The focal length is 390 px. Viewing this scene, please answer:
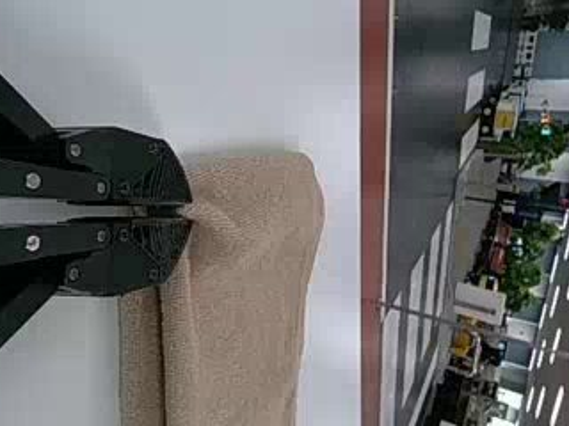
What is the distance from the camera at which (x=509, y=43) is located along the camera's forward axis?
10180 millimetres

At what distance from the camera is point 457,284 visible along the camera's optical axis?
757.5 cm

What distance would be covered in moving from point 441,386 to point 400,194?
6731mm

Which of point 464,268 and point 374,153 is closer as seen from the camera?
point 374,153

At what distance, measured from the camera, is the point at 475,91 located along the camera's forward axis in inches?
262.13

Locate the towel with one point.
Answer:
(255,267)

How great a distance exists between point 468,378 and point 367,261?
747.6 centimetres

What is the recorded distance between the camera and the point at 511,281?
967.0 centimetres

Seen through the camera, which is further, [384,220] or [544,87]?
[544,87]

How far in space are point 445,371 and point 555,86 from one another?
10.596 metres

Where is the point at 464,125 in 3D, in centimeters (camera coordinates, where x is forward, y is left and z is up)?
(616.7, -302.2, 147.7)

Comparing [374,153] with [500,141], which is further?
[500,141]

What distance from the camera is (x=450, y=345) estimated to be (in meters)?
8.143

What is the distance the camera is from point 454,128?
549.6 cm

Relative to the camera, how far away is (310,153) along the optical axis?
1.205ft

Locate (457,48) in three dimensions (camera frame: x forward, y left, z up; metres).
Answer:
(4.852, -2.287, 2.175)

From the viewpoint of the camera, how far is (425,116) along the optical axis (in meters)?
3.899

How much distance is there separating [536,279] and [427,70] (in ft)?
29.106
